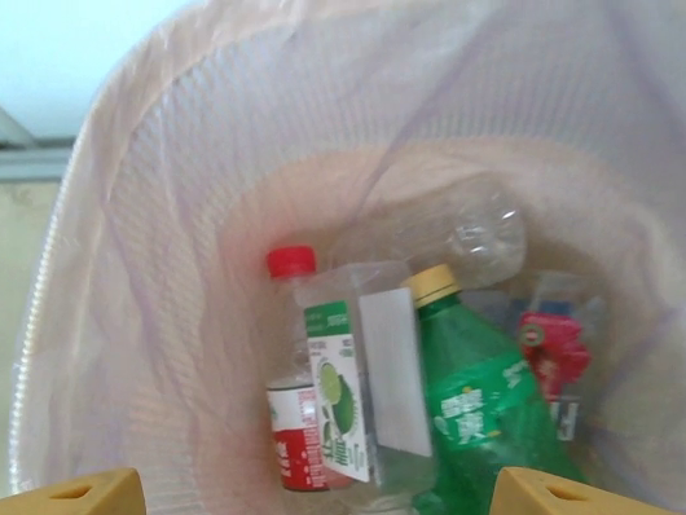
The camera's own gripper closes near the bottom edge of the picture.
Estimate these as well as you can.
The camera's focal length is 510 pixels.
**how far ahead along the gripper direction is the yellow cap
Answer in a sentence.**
I'd say 18.4 centimeters.

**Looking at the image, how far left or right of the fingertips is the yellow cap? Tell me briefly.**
Roughly 6.3 centimeters right for the yellow cap.

